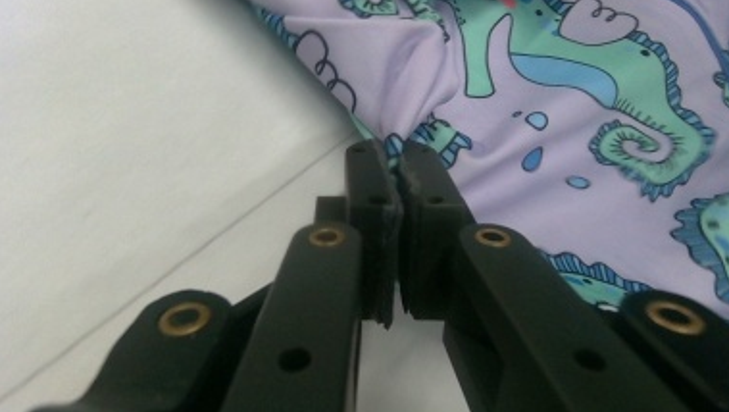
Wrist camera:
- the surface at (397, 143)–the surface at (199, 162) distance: 2 inches
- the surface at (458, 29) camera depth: 5 inches
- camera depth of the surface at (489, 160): 4 inches
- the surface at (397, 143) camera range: 4 inches
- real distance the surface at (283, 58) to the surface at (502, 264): 3 inches
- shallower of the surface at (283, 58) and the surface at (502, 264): the surface at (502, 264)
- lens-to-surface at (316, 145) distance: 4 inches
